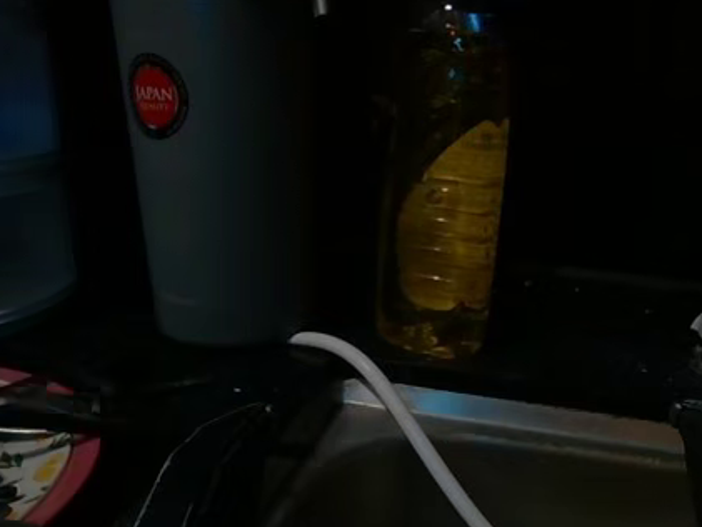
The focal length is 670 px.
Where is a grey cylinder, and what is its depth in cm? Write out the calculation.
Position in the image: (210, 42)
Edges: (132, 150), (311, 125)
Size in the image = sqrt((311 - 132)^2 + (150 - 125)^2) = 181 px
Real size ≈ 11.1 cm
Depth = focal length * real size / size in the image = 670 * 11.1 / 181 = 41.1 cm
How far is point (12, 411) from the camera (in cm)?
31.3
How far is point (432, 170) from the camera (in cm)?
45.2
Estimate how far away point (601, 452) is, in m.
0.425
